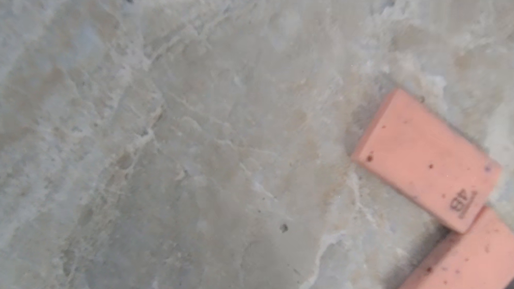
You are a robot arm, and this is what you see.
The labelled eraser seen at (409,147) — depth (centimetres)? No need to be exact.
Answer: 11cm
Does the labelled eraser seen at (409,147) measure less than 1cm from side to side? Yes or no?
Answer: No
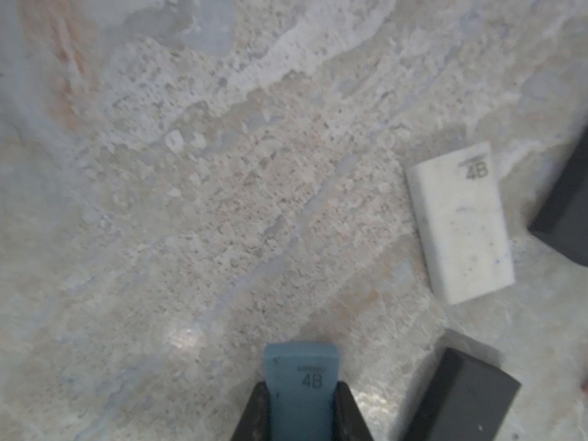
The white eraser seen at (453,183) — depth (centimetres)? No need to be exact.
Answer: 8cm
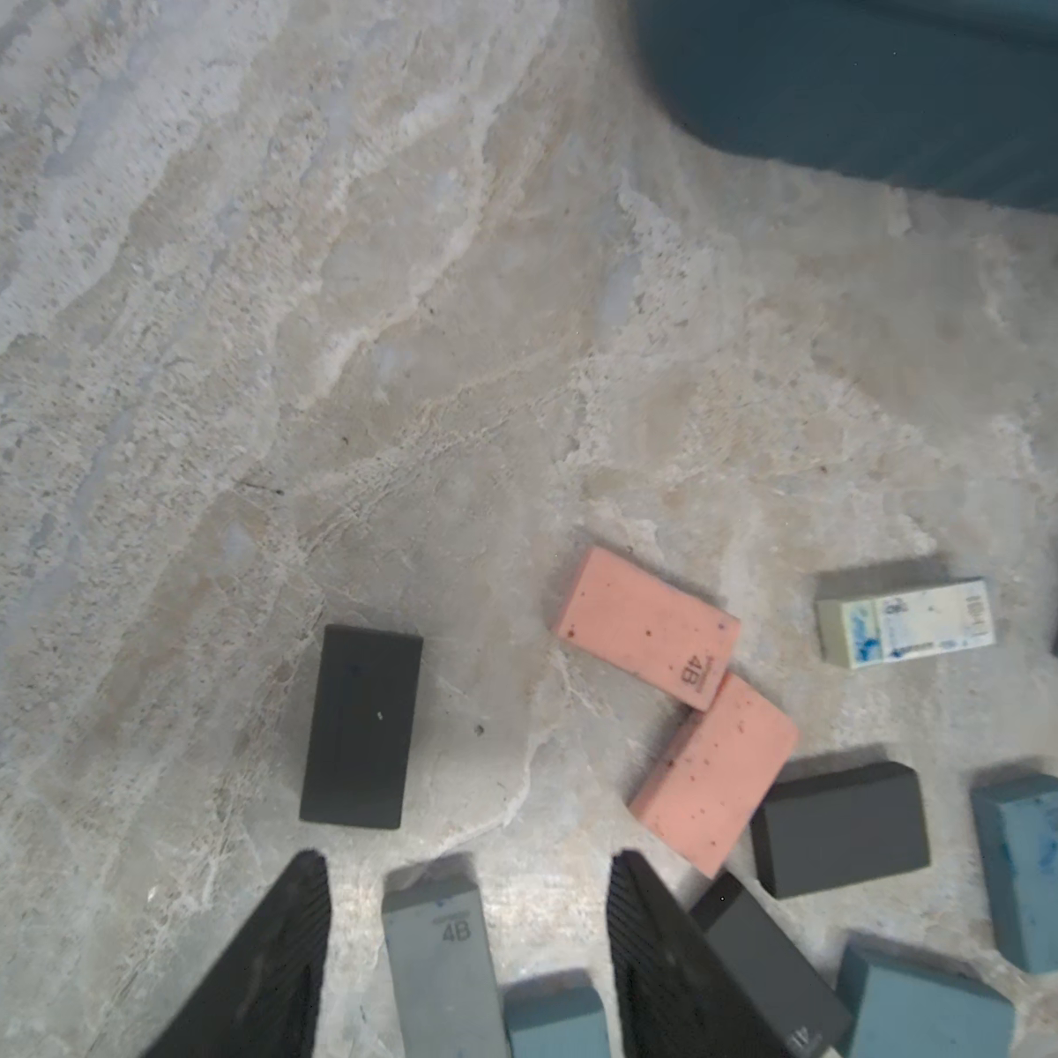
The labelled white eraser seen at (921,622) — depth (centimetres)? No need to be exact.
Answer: 16cm
